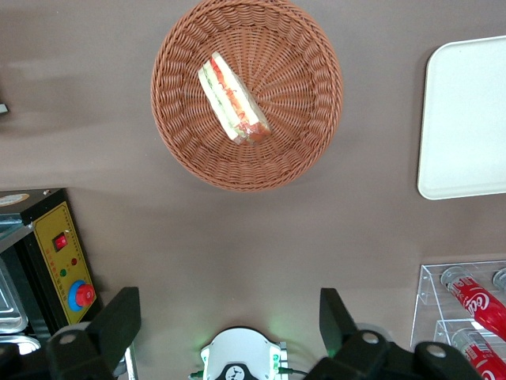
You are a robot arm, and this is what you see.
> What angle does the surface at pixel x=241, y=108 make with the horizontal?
42 deg
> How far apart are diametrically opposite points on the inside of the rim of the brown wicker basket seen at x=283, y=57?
275 millimetres
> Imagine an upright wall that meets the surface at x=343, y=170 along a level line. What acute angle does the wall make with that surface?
90 deg
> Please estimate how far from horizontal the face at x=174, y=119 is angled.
59 deg
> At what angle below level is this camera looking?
69 deg
